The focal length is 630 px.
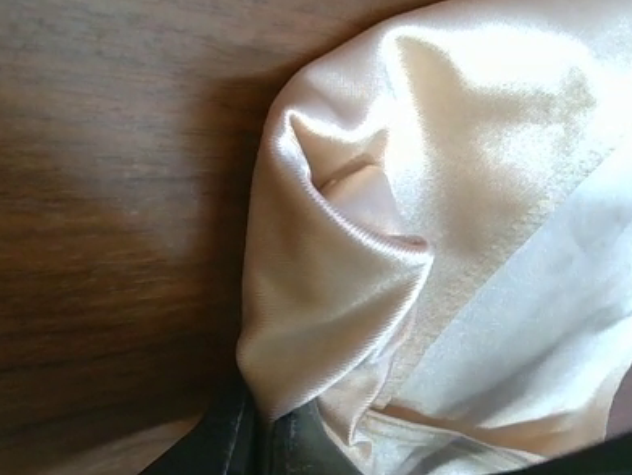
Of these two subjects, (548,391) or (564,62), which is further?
(548,391)

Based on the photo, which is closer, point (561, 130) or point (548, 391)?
point (561, 130)

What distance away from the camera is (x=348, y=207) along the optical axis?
4.63 inches

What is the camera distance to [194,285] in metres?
0.12

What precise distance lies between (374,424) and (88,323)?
0.327ft

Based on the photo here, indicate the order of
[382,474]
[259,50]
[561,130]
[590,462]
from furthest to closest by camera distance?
[382,474], [590,462], [561,130], [259,50]

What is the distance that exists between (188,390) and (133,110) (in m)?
0.07

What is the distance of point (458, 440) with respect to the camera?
0.22 m

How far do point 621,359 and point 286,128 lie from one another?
0.744 feet

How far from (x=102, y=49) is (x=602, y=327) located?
225 millimetres

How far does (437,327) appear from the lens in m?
0.18

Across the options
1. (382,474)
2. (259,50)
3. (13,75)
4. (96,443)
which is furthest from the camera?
(382,474)

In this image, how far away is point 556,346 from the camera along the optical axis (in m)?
0.24

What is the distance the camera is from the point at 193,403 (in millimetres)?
141

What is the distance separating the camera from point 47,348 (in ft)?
0.36

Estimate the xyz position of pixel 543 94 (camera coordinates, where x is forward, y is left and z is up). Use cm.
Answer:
(14.3, -5.0, 3.2)

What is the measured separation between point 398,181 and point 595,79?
0.05 m

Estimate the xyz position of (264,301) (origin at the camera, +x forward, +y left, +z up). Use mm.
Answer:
(122, 10, -12)

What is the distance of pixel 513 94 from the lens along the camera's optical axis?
0.14 metres

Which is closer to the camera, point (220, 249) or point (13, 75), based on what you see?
point (13, 75)

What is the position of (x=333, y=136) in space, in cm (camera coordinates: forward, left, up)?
(11.8, -0.3, 1.8)

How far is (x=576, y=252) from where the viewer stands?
0.691 feet

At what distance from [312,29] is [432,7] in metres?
0.03
